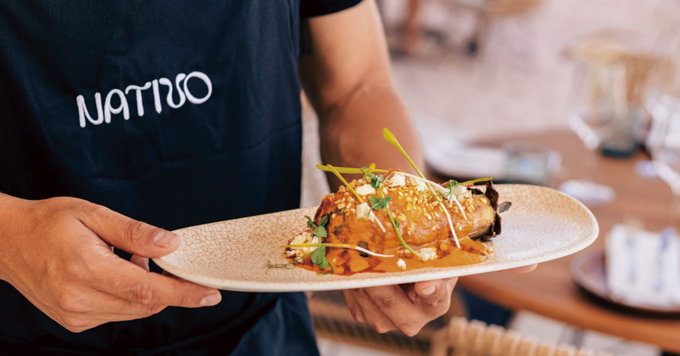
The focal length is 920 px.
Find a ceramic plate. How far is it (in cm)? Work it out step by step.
Position in the image: (262, 239)
Endpoints: (157, 263), (595, 225)
Apparent size = sqrt((595 - 157)**2 + (263 - 225)**2) = 440 px
Real size ~ 34.6 cm
Distance from the camera = focal length * real size / apparent size = 920 * 34.6 / 440 = 72.3 cm
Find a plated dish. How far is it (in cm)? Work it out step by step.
Position in the image: (276, 234)
Endpoints: (153, 258), (595, 221)
Apparent size = sqrt((595 - 153)**2 + (258 - 221)**2) = 444 px
Real size ~ 35.4 cm
Distance from the camera = focal length * real size / apparent size = 920 * 35.4 / 444 = 73.4 cm
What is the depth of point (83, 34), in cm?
73.5
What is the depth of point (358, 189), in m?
0.767
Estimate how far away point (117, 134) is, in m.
0.758
